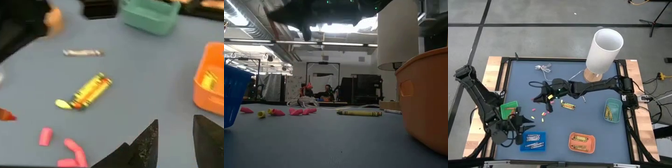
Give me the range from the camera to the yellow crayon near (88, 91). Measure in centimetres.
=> 41.8 centimetres
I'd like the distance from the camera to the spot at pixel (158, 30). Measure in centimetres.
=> 55.5 centimetres
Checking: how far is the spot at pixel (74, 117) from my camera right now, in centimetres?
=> 38.2 centimetres
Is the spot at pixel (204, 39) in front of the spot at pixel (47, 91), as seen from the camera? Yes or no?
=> no
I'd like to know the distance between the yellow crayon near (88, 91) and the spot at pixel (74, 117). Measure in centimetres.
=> 6.0 centimetres
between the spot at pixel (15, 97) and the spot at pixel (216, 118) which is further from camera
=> the spot at pixel (15, 97)
